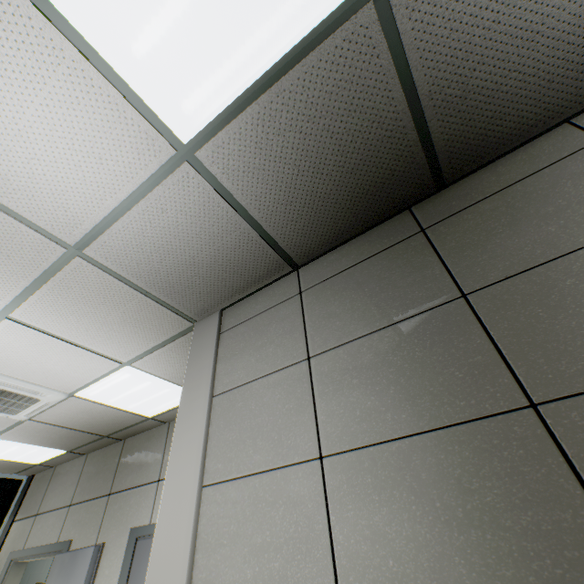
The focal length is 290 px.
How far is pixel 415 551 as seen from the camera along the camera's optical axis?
36.9 inches

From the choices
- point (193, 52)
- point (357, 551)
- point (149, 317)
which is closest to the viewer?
point (357, 551)

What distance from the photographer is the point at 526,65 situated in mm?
1263

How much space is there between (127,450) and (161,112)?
4.57 m

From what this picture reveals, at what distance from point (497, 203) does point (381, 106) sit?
2.43 feet

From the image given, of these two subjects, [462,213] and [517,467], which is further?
[462,213]

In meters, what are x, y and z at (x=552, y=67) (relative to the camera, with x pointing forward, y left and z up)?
(1.28, -1.14, 0.98)

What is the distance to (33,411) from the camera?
3.30m

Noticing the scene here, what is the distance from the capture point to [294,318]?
1830 millimetres

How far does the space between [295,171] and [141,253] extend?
1095 millimetres

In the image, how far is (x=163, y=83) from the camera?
4.00 feet

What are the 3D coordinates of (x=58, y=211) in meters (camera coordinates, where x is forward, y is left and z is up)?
(1.61, 1.28, 0.44)

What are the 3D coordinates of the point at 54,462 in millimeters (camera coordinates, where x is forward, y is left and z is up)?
(4934, 4016, -2875)

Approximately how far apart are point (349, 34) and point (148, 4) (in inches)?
29.4

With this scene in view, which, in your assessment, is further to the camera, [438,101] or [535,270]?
[438,101]

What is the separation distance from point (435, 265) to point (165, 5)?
1.53 meters

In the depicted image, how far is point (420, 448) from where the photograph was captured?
1079 millimetres

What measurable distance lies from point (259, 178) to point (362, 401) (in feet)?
4.01

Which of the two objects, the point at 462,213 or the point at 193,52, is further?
the point at 462,213

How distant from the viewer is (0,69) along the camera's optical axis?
1.15m

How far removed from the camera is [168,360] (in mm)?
2826

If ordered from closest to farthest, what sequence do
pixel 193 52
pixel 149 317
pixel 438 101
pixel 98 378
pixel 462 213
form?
1. pixel 193 52
2. pixel 438 101
3. pixel 462 213
4. pixel 149 317
5. pixel 98 378

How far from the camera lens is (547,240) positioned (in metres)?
1.21
